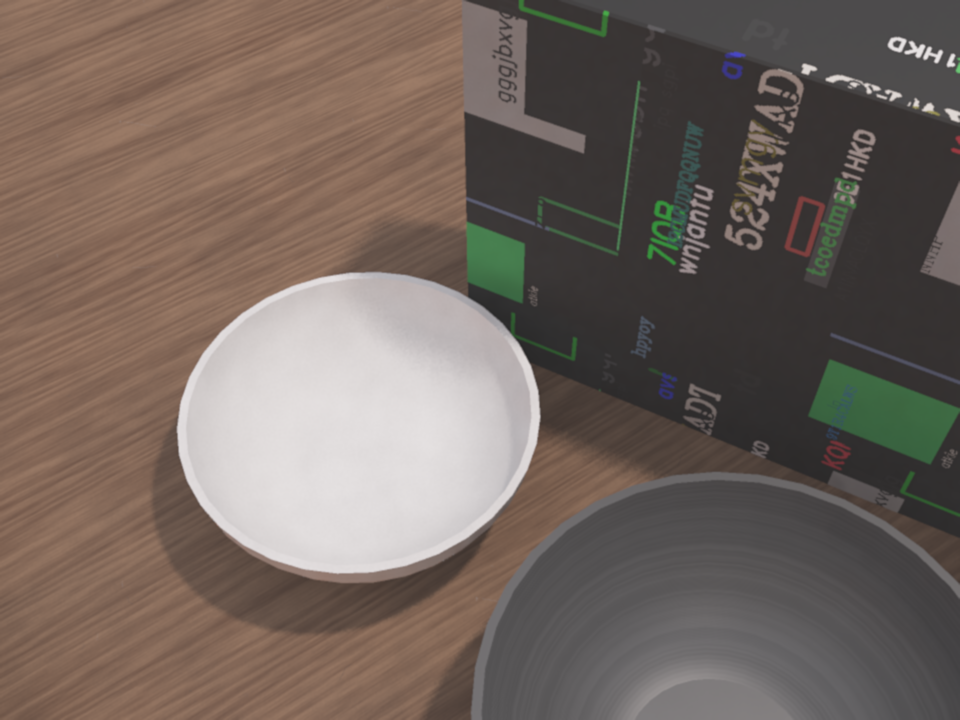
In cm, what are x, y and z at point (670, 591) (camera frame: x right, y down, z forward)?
(6.6, 8.0, 42.4)

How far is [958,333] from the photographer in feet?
1.25

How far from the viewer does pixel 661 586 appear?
16.66 inches

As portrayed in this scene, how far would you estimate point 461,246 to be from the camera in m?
0.55

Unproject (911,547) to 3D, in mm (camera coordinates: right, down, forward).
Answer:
(137, 60, 388)

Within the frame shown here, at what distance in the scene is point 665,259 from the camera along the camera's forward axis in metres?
0.42

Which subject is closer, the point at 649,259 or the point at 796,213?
the point at 796,213

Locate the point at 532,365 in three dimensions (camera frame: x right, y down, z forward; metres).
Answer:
(0.022, 0.002, 0.506)

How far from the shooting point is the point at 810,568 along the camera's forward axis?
0.41m

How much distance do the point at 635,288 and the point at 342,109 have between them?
22.5 centimetres

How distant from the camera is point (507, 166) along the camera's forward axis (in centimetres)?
42.3

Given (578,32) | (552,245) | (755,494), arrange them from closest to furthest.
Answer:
(578,32) < (755,494) < (552,245)

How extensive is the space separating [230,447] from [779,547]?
20.5 cm

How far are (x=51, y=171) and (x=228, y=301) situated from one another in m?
0.12

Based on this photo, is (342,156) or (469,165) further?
(342,156)

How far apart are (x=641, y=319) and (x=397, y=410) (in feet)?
0.35

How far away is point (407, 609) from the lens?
442mm

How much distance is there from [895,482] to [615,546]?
11.6 centimetres

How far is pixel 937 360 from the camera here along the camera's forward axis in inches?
15.51

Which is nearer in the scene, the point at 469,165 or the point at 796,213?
the point at 796,213

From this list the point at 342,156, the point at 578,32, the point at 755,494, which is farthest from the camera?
the point at 342,156

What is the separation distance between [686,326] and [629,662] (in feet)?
0.40

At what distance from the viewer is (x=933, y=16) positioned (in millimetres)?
352
